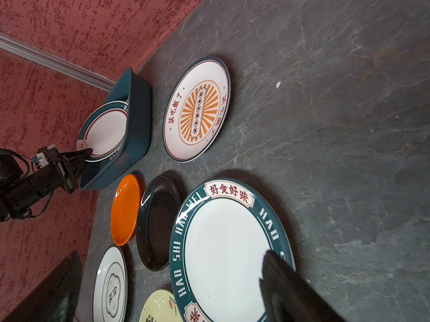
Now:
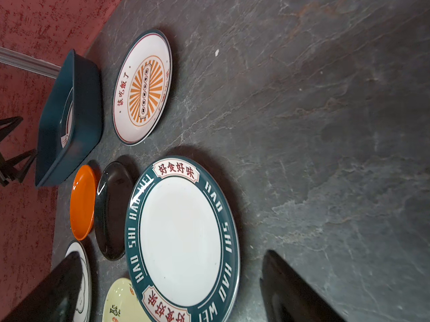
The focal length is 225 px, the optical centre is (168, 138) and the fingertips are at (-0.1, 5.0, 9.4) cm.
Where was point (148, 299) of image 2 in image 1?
[190, 315]
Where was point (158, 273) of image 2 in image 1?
[202, 291]
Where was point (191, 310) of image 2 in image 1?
out of view
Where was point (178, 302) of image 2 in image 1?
out of view
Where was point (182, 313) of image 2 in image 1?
out of view
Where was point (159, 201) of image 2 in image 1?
[208, 220]
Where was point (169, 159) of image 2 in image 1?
[222, 180]
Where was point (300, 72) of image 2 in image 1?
[372, 114]
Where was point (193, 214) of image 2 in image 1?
[245, 239]
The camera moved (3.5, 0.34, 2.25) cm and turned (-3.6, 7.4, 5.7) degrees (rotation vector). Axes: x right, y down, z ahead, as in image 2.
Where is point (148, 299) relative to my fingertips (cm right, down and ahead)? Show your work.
Match in image 1: (190, 315)
Lens distortion: small
With the camera's turn undone = (190, 315) rotated by (3.6, -7.4, -5.7) degrees = (176, 290)
Shift in x = 176 - 148 = 28 px
Pixels from centre = 176 - 168 = 8 px
Depth = (focal length * move right - pixels from centre * move ahead) / shift = (225 * 3.5 - 8 * 2.25) / 28 = (787.5 - 18) / 28 = 769.5 / 28 = 27.5 cm
Right of the camera ~ -2.4 cm
Down from the camera ~ 18.6 cm
Offset = (right, down, depth) - fingertips = (-2.4, 18.6, 27.5) - (-0.1, 5.0, 9.4) = (-2.3, 13.6, 18.1) cm
Is that point where the fingertips would close? no
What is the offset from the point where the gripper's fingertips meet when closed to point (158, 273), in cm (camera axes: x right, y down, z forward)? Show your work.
Match in image 1: (202, 291)
Lens distortion: small
With the camera's turn undone = (202, 291) rotated by (3.6, -7.4, -5.7) degrees = (185, 267)
Shift in x = 185 - 158 = 27 px
Pixels from centre = 185 - 168 = 17 px
Depth = (focal length * move right - pixels from centre * move ahead) / shift = (225 * 3.5 - 17 * 2.25) / 27 = (787.5 - 38.25) / 27 = 749.25 / 27 = 27.8 cm
Right of the camera ~ -1.2 cm
Down from the camera ~ 15.8 cm
Offset = (right, down, depth) - fingertips = (-1.2, 15.8, 27.8) - (-0.1, 5.0, 9.4) = (-1.1, 10.8, 18.4) cm
Is that point where the fingertips would close? no
